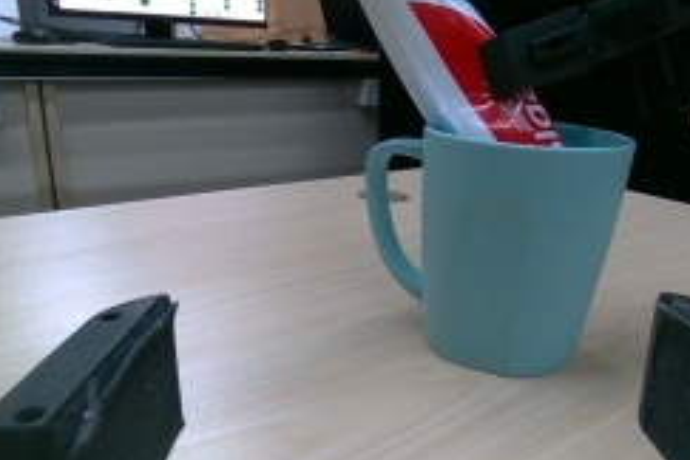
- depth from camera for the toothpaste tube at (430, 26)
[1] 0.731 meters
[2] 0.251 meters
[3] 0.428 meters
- 2
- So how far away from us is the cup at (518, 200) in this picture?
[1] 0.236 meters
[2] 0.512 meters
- 1
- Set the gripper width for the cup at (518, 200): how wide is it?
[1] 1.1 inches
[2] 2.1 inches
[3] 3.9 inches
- 3
